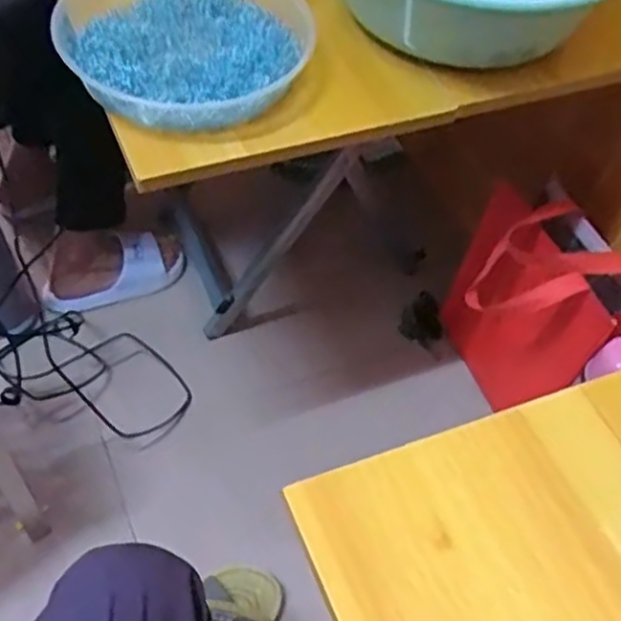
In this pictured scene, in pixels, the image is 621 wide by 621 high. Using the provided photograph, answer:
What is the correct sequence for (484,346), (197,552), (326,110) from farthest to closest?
(484,346) → (197,552) → (326,110)

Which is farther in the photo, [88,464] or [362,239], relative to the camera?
[362,239]

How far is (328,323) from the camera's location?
3.727ft

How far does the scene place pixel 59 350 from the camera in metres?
0.970

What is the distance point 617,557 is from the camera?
0.426 meters

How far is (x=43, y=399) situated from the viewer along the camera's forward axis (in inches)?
38.81

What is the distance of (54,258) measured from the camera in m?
1.048

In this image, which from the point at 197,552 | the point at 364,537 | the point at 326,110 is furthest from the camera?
the point at 197,552

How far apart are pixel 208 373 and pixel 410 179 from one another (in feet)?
1.307

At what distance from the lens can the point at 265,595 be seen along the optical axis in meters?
0.848

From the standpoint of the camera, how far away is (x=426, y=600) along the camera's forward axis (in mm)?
418

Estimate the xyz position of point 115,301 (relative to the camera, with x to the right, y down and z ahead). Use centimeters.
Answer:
(-29.8, -1.3, 110.2)

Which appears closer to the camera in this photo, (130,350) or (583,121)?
(583,121)

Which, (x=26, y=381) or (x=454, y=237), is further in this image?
(x=454, y=237)

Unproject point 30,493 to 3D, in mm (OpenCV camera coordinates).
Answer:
(-367, 239, 922)

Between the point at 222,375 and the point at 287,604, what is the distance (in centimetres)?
33.8

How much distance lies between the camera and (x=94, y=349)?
3.296 ft

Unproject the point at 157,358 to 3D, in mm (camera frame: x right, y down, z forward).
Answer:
(-220, 69, 1035)

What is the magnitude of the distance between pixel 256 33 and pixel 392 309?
0.563 meters

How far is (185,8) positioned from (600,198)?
567 millimetres

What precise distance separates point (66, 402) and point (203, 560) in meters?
0.297

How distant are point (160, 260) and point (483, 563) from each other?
32.18 inches

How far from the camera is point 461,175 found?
3.383ft
